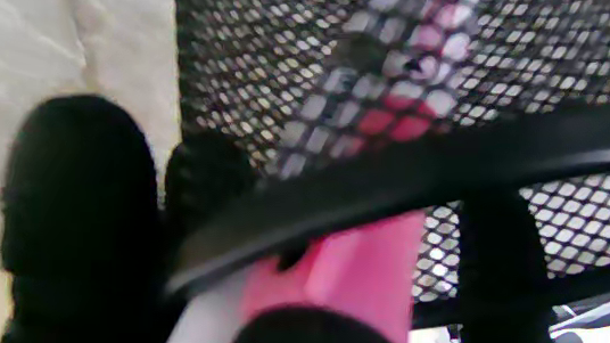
**the surface at [54, 0] vs the cup at [451, 15], which is further away**
the surface at [54, 0]

**Could you estimate how far the surface at [492, 0] is from the camera? (in cm)**
about 7.7 centimeters

**Estimate the distance from the camera to the surface at [584, 133]. (in cm)**
about 6.2 centimeters

**Estimate the true distance between the cup at [451, 15] and the surface at [453, 67]. (in cm)**
about 0.7 centimeters

**Range to the surface at [524, 150]? (in cm)**
about 6.3 centimeters

